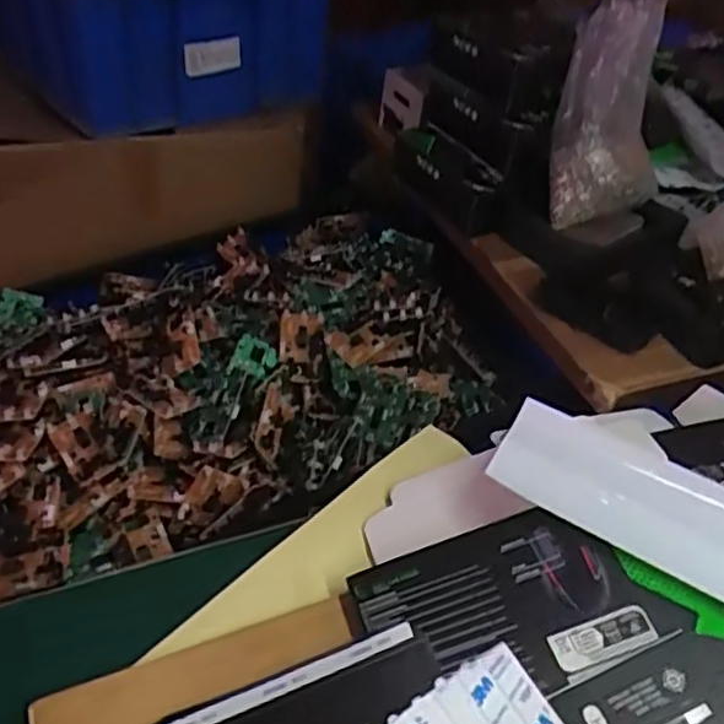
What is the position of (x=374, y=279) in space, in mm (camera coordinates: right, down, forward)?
(15, -99, 886)

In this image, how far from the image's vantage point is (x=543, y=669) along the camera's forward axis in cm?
41.1

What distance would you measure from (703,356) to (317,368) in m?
0.361

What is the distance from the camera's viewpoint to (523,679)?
31.6cm

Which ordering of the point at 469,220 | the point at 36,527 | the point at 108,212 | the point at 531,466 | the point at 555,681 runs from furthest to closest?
the point at 108,212
the point at 469,220
the point at 36,527
the point at 531,466
the point at 555,681

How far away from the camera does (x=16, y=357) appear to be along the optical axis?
73.4cm

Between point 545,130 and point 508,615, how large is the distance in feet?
1.781

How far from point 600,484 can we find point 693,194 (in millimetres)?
534

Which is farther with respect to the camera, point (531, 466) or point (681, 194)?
point (681, 194)

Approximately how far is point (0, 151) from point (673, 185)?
2.533 ft

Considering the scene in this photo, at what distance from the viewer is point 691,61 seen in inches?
44.86

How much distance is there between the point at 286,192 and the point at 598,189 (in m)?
0.517

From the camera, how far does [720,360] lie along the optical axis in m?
0.673

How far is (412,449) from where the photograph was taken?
56.1 centimetres

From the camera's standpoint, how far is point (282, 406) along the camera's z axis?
71.9cm

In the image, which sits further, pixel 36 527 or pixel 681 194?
pixel 681 194

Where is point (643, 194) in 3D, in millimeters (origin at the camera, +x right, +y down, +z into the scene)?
(298, -177, 790)

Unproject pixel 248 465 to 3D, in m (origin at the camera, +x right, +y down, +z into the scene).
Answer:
(-0.104, 0.094, 0.679)

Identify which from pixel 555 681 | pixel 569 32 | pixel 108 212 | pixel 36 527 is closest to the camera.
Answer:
pixel 555 681

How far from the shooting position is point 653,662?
0.404m

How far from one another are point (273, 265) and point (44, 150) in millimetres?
281

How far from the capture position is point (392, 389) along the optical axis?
0.744m

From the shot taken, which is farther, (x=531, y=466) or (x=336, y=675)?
(x=531, y=466)
